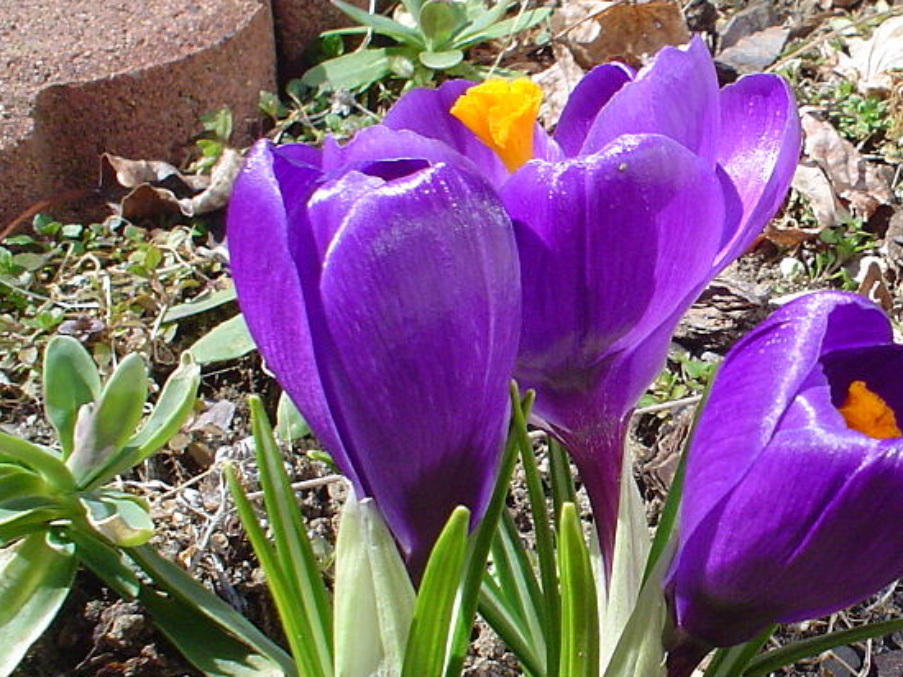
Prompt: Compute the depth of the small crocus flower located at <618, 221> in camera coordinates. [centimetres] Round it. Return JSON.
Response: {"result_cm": 30}

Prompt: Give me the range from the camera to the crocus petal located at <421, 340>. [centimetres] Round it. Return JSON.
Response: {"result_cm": 29}

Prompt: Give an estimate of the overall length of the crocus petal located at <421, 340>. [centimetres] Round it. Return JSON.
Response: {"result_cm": 5}

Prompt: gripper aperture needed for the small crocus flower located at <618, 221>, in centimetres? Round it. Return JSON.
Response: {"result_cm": 5}

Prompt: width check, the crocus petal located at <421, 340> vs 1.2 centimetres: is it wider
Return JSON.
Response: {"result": true}

